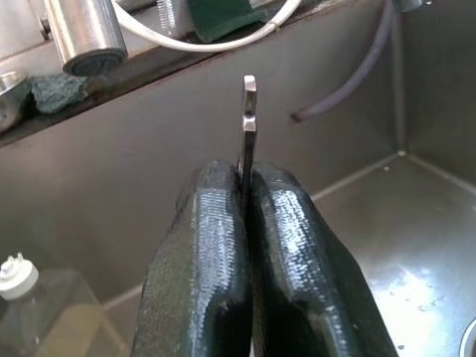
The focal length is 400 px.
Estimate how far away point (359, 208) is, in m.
0.463
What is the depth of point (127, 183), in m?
0.381
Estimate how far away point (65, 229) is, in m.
0.375
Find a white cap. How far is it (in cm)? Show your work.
Pixel: (17, 277)
Edges: (1, 264), (28, 291)
Apparent size = sqrt((28 - 1)^2 + (291 - 264)^2) = 38 px
True size ≈ 2.7 cm
Depth = focal length * true size / apparent size = 400 * 2.7 / 38 = 28.4 cm
